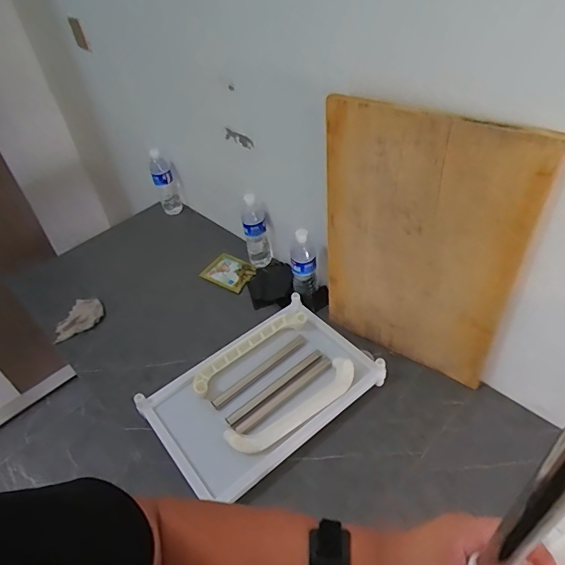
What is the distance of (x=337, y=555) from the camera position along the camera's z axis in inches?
15.17

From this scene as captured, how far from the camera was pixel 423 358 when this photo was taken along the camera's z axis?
0.969 metres

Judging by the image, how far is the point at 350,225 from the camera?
86.4 cm

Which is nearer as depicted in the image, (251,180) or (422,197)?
(422,197)

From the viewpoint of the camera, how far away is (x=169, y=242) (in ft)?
4.884

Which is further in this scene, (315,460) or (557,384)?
(315,460)

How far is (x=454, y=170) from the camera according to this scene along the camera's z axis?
67.8cm

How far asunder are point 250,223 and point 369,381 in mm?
495

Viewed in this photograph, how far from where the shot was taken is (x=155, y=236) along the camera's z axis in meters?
1.487

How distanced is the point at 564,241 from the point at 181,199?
1.110 meters

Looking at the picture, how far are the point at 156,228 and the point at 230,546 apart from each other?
1.196 meters

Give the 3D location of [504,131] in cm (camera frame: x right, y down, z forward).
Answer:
(29.6, -20.1, 59.3)

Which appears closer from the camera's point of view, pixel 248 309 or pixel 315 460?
pixel 315 460

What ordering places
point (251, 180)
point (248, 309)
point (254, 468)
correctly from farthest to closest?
point (251, 180)
point (248, 309)
point (254, 468)

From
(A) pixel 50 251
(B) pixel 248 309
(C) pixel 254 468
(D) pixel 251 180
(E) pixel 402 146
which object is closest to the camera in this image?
(E) pixel 402 146

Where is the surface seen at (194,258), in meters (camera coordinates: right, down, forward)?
(-0.290, -0.078, 1.482)

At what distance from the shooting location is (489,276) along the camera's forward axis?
2.482 feet

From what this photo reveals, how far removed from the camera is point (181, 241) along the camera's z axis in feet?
4.807

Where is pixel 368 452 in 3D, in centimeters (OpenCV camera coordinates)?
(16.3, 32.5, 85.0)

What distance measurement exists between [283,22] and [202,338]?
819 mm

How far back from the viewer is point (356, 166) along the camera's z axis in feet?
2.545

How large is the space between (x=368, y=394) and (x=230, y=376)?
29.2 cm

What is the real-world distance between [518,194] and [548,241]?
0.091 m
